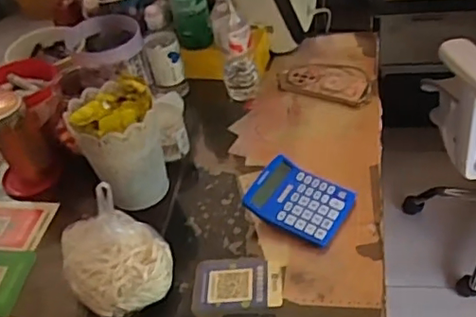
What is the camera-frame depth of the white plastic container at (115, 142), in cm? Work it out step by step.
Edge pixels: (100, 85), (149, 207)
Real span parallel to the image plane: about 20.6 cm
Span in pixels = sqrt((149 - 100)^2 + (207 - 85)^2) = 131 px
Focal length: about 580 px
Depth = focal length * real span / span in pixels = 580 * 20.6 / 131 = 91.2 cm
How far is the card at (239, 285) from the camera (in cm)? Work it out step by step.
Edge pixels: (193, 285), (282, 285)
Real span parallel to the image plane: about 12.6 cm
Span in pixels = 282 - 193 = 89 px
Depth = focal length * real span / span in pixels = 580 * 12.6 / 89 = 82.1 cm
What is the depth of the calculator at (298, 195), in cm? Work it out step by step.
Edge pixels: (255, 179), (342, 224)
Real span parallel to the image plane: about 15.1 cm
Span in pixels = sqrt((342 - 255)^2 + (224 - 179)^2) = 98 px
Depth = focal length * real span / span in pixels = 580 * 15.1 / 98 = 89.4 cm
